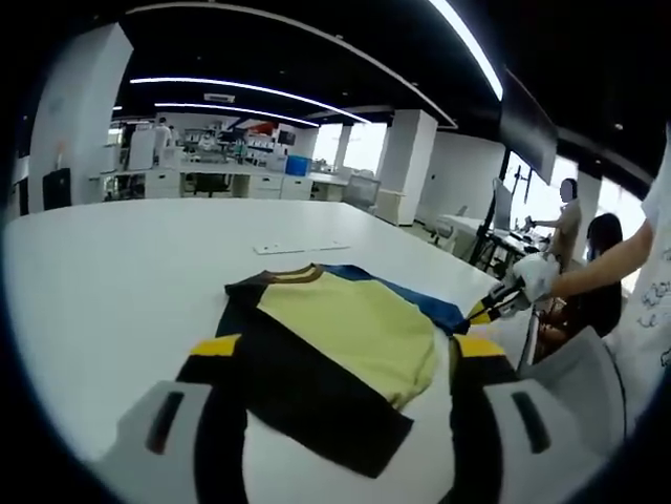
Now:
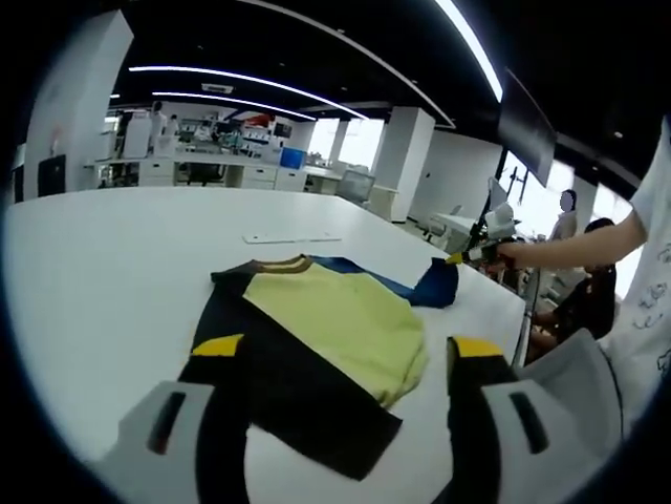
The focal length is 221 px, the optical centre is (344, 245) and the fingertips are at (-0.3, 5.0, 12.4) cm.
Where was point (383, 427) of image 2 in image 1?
[395, 427]
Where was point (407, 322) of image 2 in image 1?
[416, 327]
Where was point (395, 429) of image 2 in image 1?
[407, 429]
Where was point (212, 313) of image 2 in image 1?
[227, 325]
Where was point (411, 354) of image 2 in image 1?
[421, 357]
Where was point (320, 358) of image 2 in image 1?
[334, 364]
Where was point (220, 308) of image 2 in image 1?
[235, 320]
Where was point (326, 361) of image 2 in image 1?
[340, 367]
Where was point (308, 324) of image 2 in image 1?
[322, 332]
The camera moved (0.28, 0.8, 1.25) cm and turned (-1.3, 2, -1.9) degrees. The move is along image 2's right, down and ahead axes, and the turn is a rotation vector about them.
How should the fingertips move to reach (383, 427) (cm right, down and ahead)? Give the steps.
Match in image 1: (395, 427)
Lens distortion: too large to triangulate
Depth ≈ 16.8 cm
Right of the camera ≈ 4.0 cm
Down from the camera ≈ 18.6 cm
Offset = (right, down, depth) − fingertips = (4.0, 18.6, 16.8) − (-0.3, 5.0, 12.4) = (4.3, 13.6, 4.4) cm
Between the fingers? no
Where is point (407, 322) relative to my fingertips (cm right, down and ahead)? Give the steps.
Match in image 1: (416, 327)
Lens distortion: small
Corrected for the turn = (416, 327) rotated by (1.3, -2, 1.9) degrees = (404, 323)
Parallax in x = 404 − 407 = -3 px, too small to triangulate
Depth ≈ 34.1 cm
Right of the camera ≈ 10.4 cm
Down from the camera ≈ 12.7 cm
Offset = (right, down, depth) − fingertips = (10.4, 12.7, 34.1) − (-0.3, 5.0, 12.4) = (10.7, 7.7, 21.7) cm
Between the fingers? no
